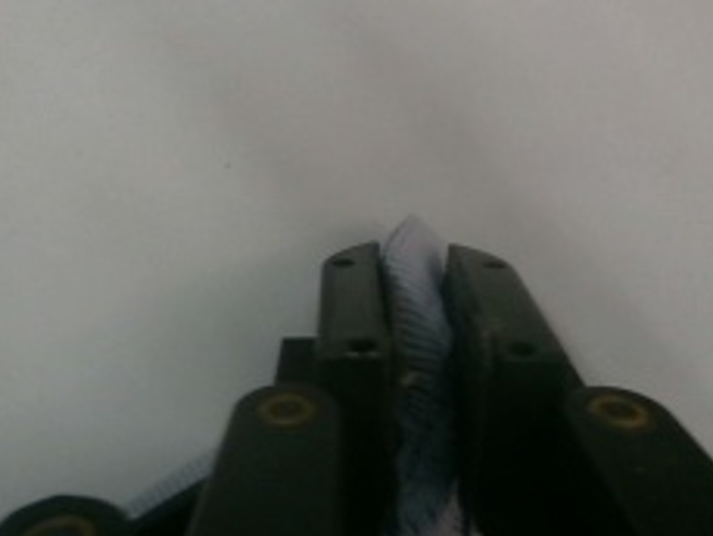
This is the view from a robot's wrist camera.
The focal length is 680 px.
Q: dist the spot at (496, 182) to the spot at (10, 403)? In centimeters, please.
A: 8.9 centimeters
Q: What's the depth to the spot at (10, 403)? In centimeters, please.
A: 10.2 centimeters
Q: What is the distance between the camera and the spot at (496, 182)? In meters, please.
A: 0.124 meters
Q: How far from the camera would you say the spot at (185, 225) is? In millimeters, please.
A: 114 millimeters
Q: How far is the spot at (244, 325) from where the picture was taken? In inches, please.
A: 4.3 inches
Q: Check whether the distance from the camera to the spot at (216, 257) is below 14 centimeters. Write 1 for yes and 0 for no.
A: 1
